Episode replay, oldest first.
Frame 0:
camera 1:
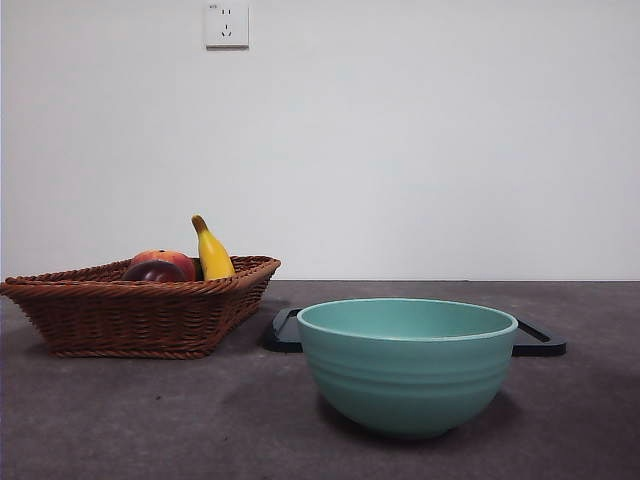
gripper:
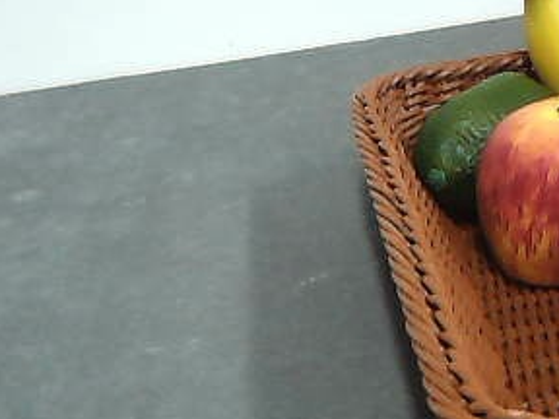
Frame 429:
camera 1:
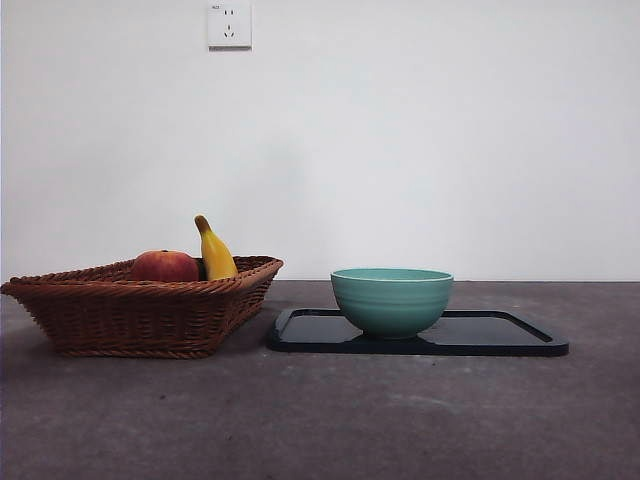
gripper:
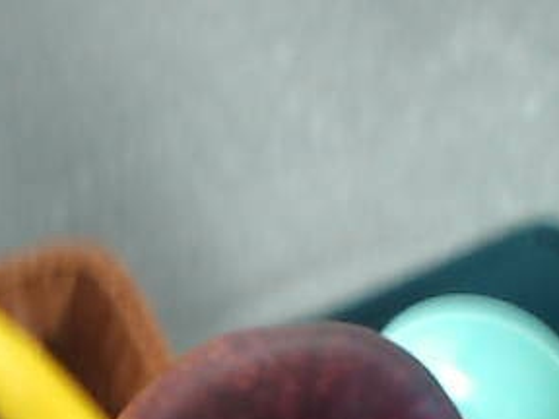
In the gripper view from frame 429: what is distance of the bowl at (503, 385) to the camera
~19.0 inches

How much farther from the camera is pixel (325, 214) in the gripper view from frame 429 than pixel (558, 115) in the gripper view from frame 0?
9.5 inches

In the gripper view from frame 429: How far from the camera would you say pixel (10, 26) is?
~25.3 inches

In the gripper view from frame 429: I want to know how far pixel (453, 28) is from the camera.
~26.4 inches

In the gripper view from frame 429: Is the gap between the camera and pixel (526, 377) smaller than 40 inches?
yes

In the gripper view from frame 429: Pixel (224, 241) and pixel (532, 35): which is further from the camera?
pixel (532, 35)

